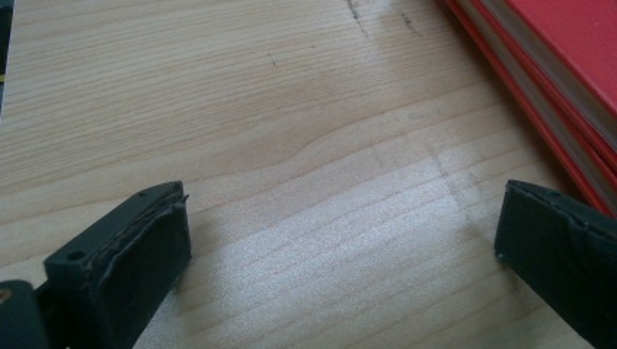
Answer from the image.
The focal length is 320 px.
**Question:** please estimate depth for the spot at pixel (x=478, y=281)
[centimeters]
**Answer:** 9.2 cm

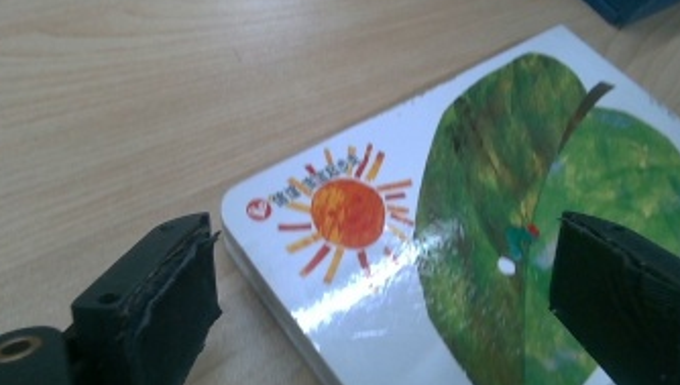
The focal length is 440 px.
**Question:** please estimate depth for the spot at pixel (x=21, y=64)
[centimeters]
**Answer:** 14.9 cm

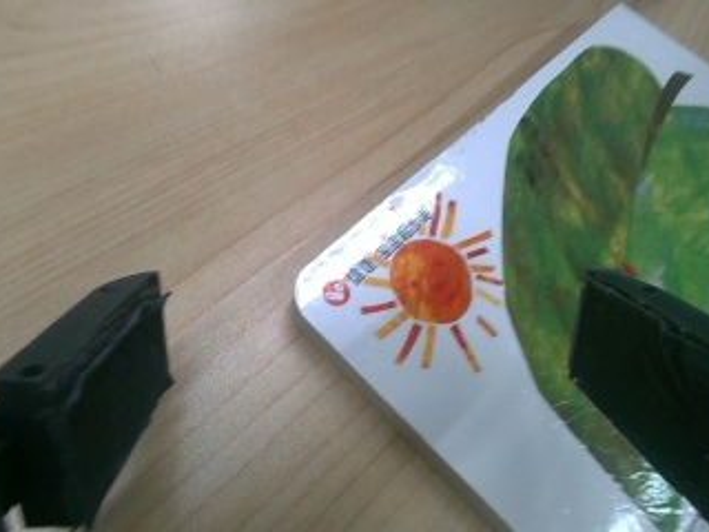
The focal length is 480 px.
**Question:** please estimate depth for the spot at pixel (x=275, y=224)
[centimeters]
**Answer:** 13.4 cm

